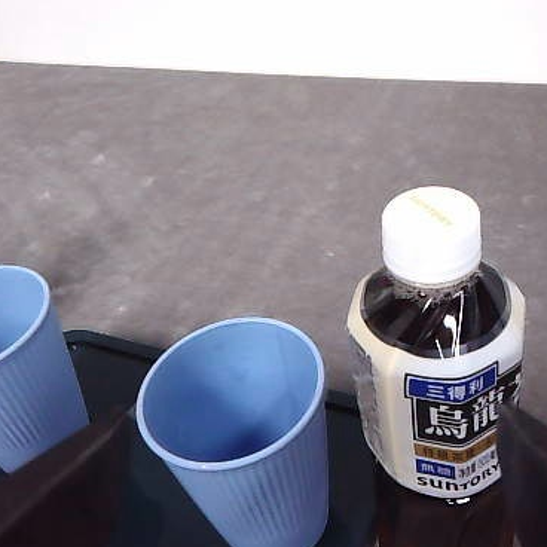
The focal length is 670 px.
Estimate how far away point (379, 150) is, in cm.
61.7
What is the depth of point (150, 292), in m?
0.513
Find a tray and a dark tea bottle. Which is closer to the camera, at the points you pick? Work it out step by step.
Tray: at (164, 535), depth ≈ 35.7 cm
Dark tea bottle: at (437, 406), depth ≈ 21.8 cm
Comparison: 21.8 < 35.7
Closer to the camera: dark tea bottle
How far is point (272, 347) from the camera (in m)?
0.324
